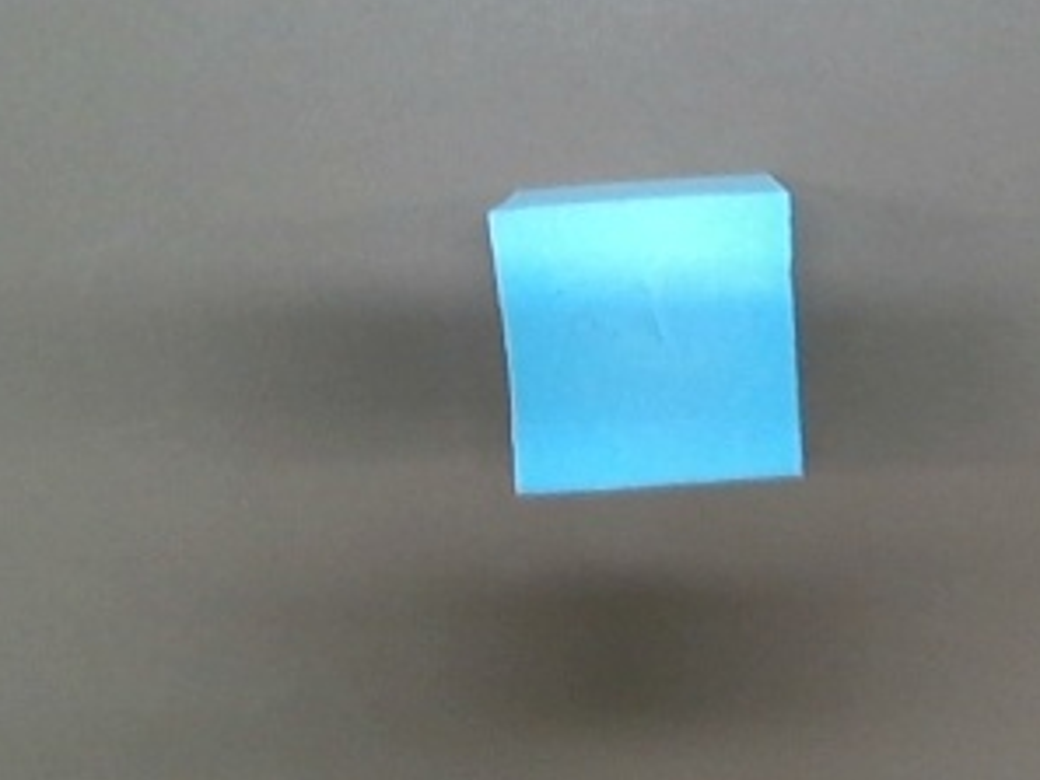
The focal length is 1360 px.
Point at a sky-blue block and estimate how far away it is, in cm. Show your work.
Location: (646, 292)
Edges: (505, 344), (792, 325)
Apparent size = √((792 − 505)² + (344 − 325)²) = 288 px
Real size ≈ 5.9 cm
Depth = focal length × real size / apparent size = 1360 × 5.9 / 288 = 27.9 cm
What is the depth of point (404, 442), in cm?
33.9
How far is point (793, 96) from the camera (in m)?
0.33
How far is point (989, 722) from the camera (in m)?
0.36
